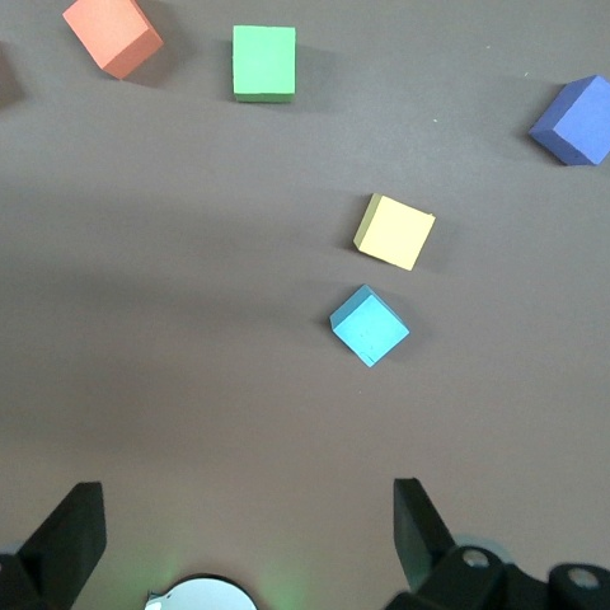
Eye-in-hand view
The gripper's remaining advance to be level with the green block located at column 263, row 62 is 33.9 cm.
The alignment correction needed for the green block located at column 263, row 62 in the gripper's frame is 0.4 cm to the left and 25.7 cm up.
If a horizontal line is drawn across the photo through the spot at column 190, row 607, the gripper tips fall above it.
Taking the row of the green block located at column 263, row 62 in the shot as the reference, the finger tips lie below it.
